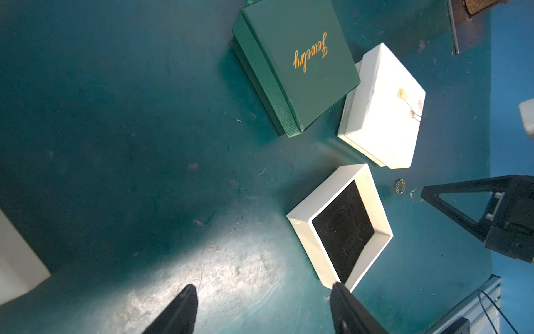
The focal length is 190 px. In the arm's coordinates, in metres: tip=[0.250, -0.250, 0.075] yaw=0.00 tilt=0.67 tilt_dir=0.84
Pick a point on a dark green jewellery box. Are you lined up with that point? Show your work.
Dark green jewellery box: pixel (290, 46)
Going straight down, the gripper lands at: (228, 245)
Gap right in the picture ≈ 0.034 m
Gap up in the picture ≈ 0.138 m
Picture right, in the arm's axes = (cos(yaw), sin(yaw)) = (cos(0.00), sin(0.00)) = (1.000, 0.000)
Picture up, in the arm's axes = (-sin(yaw), cos(yaw)) = (0.000, 1.000)
Move = gap right × picture right + gap up × picture up = 0.034 × (1.000, 0.000) + 0.138 × (0.000, 1.000) = (0.034, 0.138) m
Goal = tip + move = (0.250, -0.250) + (0.034, 0.138) = (0.284, -0.112) m
Distance to move = √(0.034² + 0.138²) = 0.142 m
Lined up (within 0.02 m)? 0.142 ≥ 0.02, so no
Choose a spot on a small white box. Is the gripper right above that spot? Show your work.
Small white box: pixel (355, 174)
Going straight down, the gripper lands at: (228, 245)
Gap right in the picture ≈ 0.112 m
Gap up in the picture ≈ 0.053 m
Picture right, in the arm's axes = (cos(yaw), sin(yaw)) = (cos(0.00), sin(0.00)) = (1.000, 0.000)
Picture up, in the arm's axes = (-sin(yaw), cos(yaw)) = (0.000, 1.000)
Move = gap right × picture right + gap up × picture up = 0.112 × (1.000, 0.000) + 0.053 × (0.000, 1.000) = (0.112, 0.053) m
Goal = tip + move = (0.250, -0.250) + (0.112, 0.053) = (0.362, -0.197) m
Distance to move = √(0.112² + 0.053²) = 0.124 m
Lined up (within 0.02 m)? 0.124 ≥ 0.02, so no
